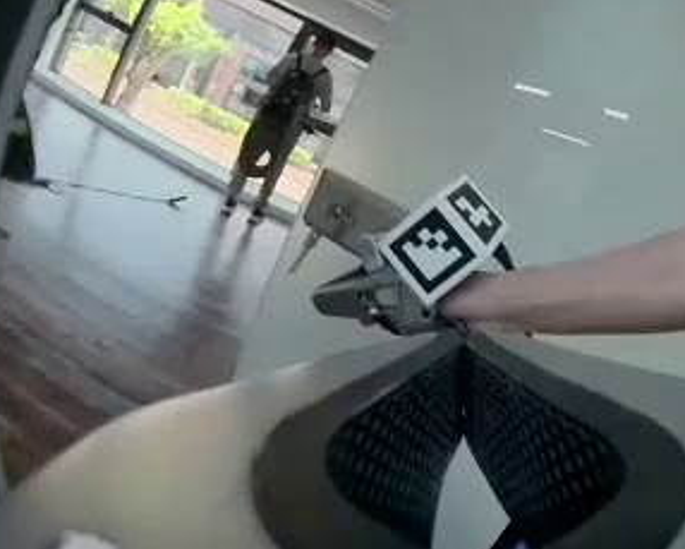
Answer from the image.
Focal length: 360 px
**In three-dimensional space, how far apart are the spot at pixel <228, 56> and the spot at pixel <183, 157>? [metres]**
1.06

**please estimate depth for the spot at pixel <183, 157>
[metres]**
3.43

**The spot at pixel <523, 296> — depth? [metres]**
0.30

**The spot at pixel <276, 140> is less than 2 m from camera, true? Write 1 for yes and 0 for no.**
0

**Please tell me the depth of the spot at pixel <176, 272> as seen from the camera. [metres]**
2.14

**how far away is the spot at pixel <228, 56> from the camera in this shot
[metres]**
3.22

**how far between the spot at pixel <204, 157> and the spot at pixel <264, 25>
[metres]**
1.41

